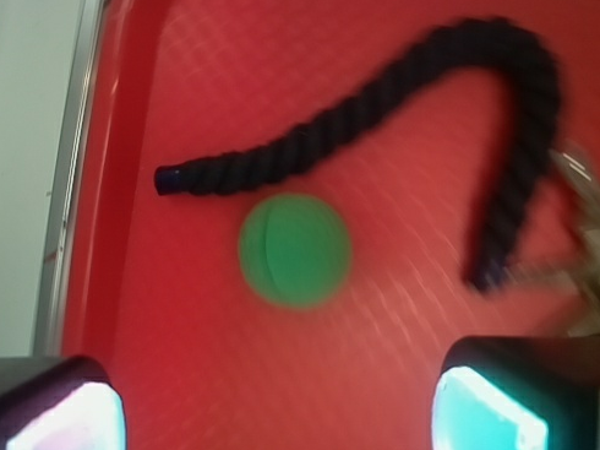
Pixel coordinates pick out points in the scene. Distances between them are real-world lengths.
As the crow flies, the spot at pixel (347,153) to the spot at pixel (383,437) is 6 inches.
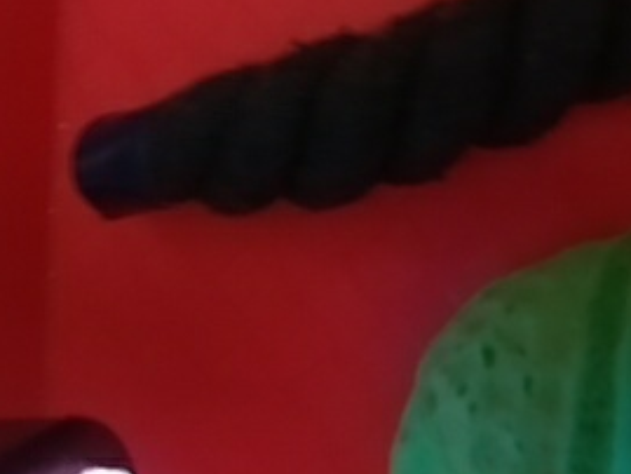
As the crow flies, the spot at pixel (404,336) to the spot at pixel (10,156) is 3 inches.
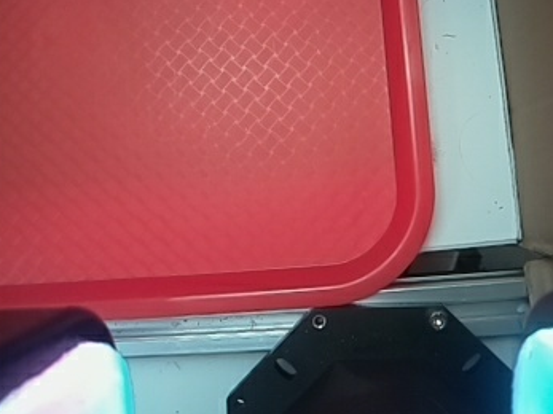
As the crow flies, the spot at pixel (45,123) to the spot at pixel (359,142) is 7 inches.
